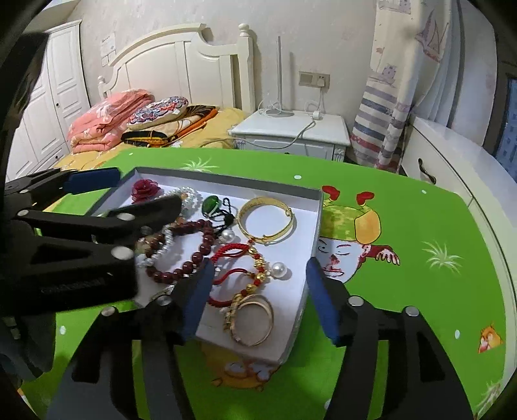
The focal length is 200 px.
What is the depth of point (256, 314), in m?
0.14
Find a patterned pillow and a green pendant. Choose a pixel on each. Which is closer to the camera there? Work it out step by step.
Patterned pillow: pixel (167, 110), depth ~ 83.4 cm
Green pendant: pixel (210, 206), depth ~ 23.0 cm
Comparison: 23.0 < 83.4
Closer: green pendant
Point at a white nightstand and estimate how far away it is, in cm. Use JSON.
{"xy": [327, 140], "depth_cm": 74.2}
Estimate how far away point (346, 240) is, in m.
0.19
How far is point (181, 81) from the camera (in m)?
1.05
